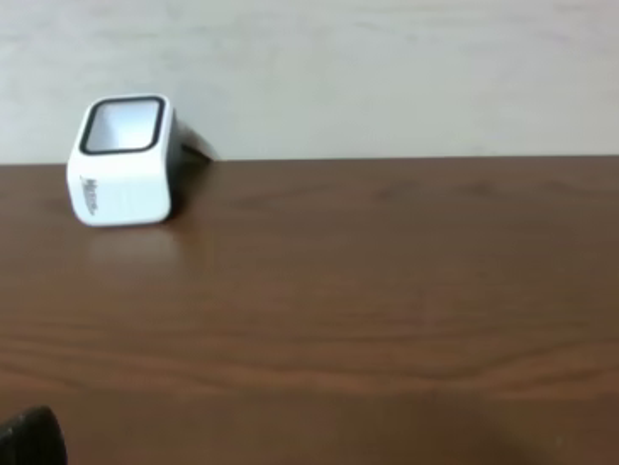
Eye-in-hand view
Prompt: I need the actual distance from the spot at pixel (38, 72) to the spot at pixel (591, 136), not the on-screen one. Answer in millimeters. Format: JSON
Response: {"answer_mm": 583}

Prompt: Checking: how far is the spot at pixel (467, 455) from my camera right now in millimeters? Format: JSON
Response: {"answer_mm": 273}

Prompt: the depth at the spot at pixel (107, 179) in millimeters? Format: JSON
Response: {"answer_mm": 477}

Prompt: From this vantage point, how far off is the spot at pixel (38, 72) in millimeters? Format: JSON
Response: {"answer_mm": 595}

